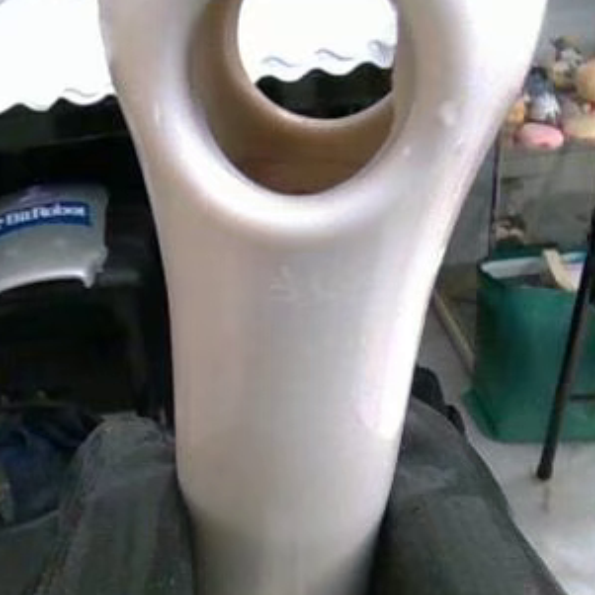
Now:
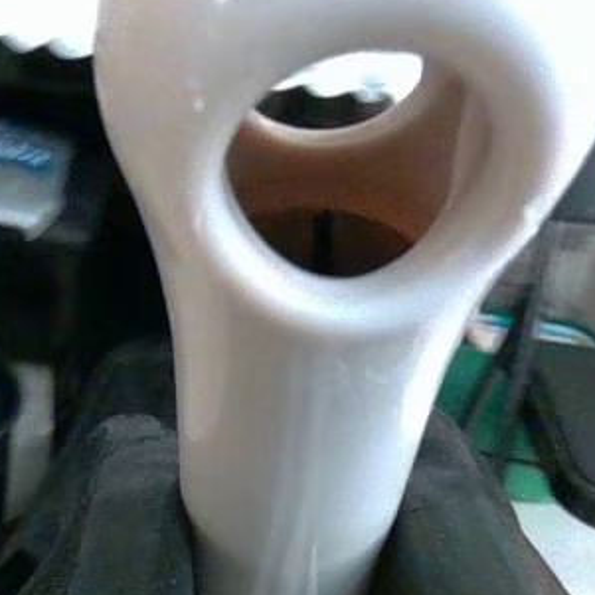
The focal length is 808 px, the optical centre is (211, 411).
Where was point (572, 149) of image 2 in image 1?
moved
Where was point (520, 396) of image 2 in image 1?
out of view
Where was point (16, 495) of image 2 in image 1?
hidden
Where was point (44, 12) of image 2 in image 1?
[52, 71]
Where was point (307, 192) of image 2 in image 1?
moved
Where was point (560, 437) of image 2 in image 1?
out of view
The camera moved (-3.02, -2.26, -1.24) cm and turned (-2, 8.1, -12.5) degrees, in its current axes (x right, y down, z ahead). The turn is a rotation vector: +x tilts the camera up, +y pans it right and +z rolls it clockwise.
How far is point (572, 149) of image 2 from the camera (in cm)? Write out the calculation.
Same point in image 1: it moved, so can't triangulate
Depth by eye ≈ 6.3 cm
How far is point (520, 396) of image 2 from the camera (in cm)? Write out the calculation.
Same point in image 1: out of view, so can't triangulate
Depth by eye ≈ 91.6 cm
